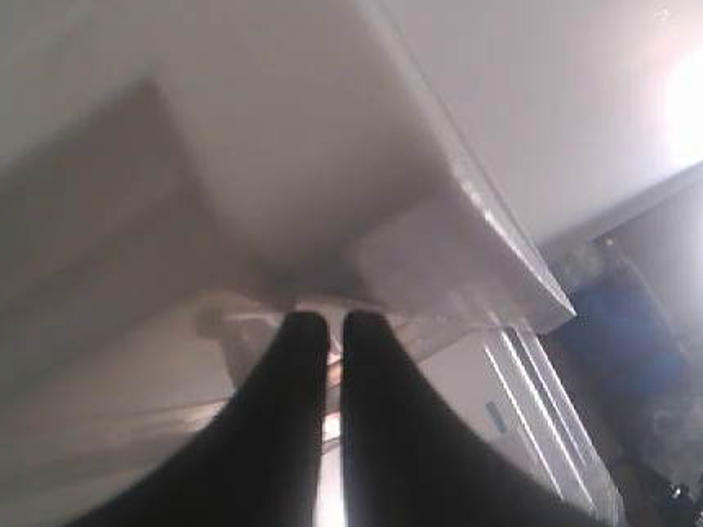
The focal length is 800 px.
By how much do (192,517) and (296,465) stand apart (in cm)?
1.5

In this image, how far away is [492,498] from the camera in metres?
0.070

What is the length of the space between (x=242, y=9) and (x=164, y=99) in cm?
1.1

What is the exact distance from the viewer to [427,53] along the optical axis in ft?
2.180

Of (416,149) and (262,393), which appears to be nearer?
(416,149)

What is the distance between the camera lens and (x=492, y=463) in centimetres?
7.8

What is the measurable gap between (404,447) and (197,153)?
35 millimetres

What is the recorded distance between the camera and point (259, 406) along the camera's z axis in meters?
0.088

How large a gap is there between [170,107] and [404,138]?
2.1 centimetres

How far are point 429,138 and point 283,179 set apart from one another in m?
0.013

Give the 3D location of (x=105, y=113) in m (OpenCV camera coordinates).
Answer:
(-0.022, -0.013, 0.072)

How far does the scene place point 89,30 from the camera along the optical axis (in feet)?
0.238

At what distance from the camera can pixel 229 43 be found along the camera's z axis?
70mm

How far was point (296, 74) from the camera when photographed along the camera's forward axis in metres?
0.068

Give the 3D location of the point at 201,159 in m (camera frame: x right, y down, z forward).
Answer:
(-0.013, -0.009, 0.069)

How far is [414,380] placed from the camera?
0.314 feet

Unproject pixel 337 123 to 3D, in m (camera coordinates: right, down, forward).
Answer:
(-0.001, -0.012, 0.067)

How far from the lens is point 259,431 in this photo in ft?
0.270

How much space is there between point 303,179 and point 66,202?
0.082 feet
